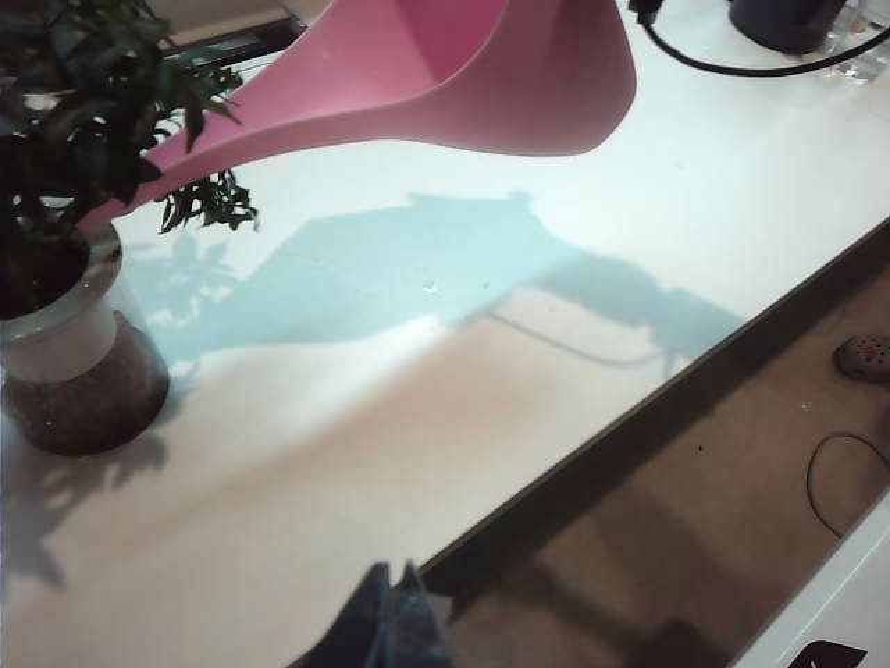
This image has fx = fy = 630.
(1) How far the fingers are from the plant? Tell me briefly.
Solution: It measures 20.1cm.
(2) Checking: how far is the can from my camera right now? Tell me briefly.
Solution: It's roughly 32.3cm from the lens.
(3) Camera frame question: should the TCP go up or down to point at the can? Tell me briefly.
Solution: Up.
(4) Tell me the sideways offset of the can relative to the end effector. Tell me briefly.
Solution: 0.9cm to the right, roughly.
